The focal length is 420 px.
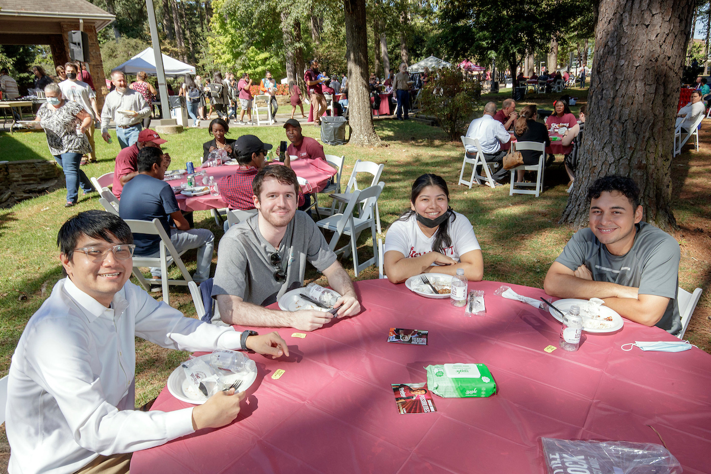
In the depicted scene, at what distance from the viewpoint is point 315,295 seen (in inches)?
89.2

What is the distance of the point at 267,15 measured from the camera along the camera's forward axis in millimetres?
24703

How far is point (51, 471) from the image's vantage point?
150 centimetres

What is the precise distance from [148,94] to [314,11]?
6400 mm

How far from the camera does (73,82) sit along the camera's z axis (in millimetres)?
9398

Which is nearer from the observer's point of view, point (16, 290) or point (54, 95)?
point (16, 290)

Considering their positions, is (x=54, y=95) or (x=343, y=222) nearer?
(x=343, y=222)

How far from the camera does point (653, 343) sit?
72.3 inches

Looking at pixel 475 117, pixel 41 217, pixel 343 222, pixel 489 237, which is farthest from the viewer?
pixel 475 117

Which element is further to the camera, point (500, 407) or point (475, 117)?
point (475, 117)

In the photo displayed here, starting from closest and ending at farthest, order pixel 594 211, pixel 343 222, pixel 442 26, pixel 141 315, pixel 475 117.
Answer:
pixel 141 315, pixel 594 211, pixel 343 222, pixel 475 117, pixel 442 26

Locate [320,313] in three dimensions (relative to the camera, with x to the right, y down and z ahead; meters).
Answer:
(-0.17, 0.37, 2.04)

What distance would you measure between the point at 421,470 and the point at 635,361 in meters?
1.09

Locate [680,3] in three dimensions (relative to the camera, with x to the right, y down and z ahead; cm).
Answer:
(335, -240, 435)

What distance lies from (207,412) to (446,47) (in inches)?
1181

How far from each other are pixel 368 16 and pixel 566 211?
17.9 m

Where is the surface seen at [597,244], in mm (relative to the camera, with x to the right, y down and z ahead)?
(1467, 48, 2561)

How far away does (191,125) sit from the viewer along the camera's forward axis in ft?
53.7

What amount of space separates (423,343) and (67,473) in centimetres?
144

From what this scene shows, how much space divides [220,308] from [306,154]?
4.63 m

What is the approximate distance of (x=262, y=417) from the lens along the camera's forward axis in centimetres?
150

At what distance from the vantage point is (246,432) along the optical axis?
143 centimetres

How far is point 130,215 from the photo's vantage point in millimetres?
4012
